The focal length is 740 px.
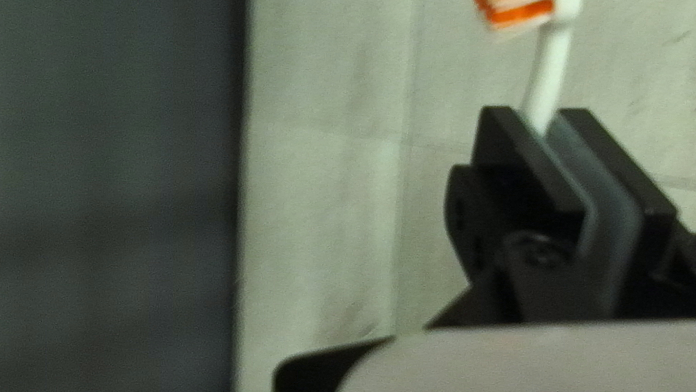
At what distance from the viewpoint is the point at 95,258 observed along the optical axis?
22.56 inches

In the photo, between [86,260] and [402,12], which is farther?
[86,260]

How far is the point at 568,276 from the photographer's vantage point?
0.117m

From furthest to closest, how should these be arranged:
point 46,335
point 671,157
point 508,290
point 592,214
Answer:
1. point 46,335
2. point 671,157
3. point 592,214
4. point 508,290

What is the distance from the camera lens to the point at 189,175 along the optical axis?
63.8 centimetres

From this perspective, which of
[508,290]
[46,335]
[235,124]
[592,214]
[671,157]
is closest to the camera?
[508,290]

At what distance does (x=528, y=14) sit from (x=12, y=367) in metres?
0.508

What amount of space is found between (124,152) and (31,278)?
12.5cm

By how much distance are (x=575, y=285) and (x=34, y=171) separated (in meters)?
0.496

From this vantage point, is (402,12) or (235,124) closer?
(402,12)

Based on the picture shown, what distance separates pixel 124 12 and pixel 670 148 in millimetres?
411

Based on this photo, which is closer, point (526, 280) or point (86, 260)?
point (526, 280)

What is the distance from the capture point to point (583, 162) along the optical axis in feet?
0.470

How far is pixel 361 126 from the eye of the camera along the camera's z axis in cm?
52.1

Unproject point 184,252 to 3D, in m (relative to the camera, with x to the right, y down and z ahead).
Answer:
(-0.143, 0.050, 0.638)

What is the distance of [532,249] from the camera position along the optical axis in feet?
0.396

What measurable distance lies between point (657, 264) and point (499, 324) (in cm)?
3.9

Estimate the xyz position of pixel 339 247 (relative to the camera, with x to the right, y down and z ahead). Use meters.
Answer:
(-0.007, 0.037, 0.549)

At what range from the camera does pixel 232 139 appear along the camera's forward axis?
67.1 cm

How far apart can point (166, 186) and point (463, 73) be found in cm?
28.2

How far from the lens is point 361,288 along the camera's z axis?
21.26 inches

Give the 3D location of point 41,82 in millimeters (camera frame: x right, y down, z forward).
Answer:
(-232, -86, 534)

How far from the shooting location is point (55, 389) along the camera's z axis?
552 millimetres
